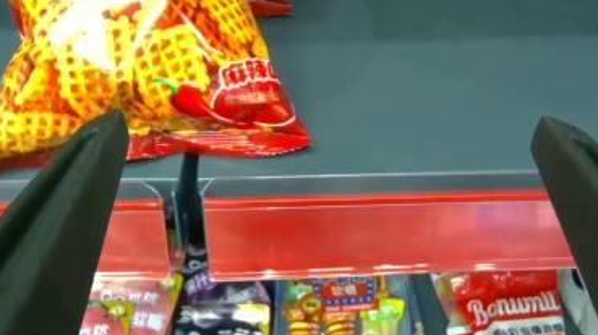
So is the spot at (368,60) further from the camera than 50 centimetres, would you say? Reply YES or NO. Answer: NO
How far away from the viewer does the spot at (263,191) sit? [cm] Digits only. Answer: 19.2
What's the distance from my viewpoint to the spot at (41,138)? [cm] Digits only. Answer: 18.9
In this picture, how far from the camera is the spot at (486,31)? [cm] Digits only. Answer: 29.3
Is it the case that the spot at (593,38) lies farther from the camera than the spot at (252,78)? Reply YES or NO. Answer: YES
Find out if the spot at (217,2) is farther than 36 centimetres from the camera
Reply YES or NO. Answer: NO
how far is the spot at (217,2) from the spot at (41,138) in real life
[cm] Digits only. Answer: 8.1
